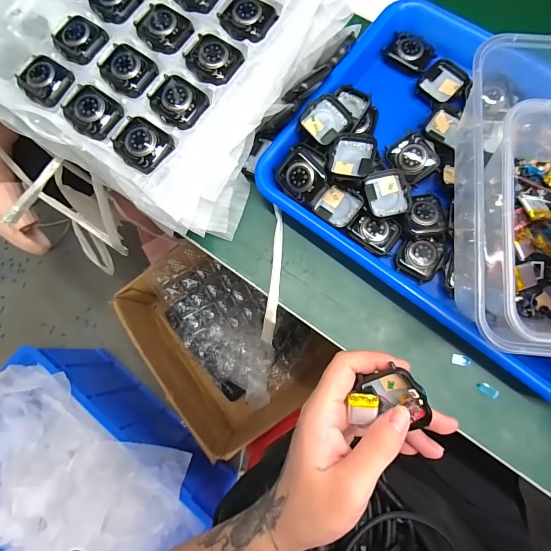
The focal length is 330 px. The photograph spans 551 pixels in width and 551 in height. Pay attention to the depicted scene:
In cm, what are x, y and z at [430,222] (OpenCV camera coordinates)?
(13.5, -4.6, 29.1)

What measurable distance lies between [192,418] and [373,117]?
793 millimetres

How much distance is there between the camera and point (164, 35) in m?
0.285

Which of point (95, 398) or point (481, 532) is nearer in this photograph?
point (481, 532)

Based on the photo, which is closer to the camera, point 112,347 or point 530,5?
point 530,5

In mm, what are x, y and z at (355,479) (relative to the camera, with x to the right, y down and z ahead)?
(47, 121, 198)

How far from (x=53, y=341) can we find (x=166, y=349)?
38.8 cm

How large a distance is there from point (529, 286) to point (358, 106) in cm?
21.1

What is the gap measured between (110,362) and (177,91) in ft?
3.091

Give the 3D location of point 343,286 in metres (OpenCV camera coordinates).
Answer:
(0.062, 0.010, 0.307)

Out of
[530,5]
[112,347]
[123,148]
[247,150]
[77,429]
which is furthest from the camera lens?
[112,347]

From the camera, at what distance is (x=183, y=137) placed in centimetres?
27.1

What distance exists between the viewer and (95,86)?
282 mm

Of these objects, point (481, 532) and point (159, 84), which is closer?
point (159, 84)

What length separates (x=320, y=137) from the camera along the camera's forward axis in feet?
1.010

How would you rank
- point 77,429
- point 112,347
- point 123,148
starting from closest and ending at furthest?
point 123,148 < point 77,429 < point 112,347

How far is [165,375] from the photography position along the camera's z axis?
2.953 ft

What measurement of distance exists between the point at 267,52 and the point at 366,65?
4.61 inches

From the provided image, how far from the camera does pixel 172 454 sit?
2.314ft

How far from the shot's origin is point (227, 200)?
11.68 inches

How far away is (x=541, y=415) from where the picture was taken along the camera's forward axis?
277 millimetres

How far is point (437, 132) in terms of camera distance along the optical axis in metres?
0.309

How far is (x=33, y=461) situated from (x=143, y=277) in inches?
17.50
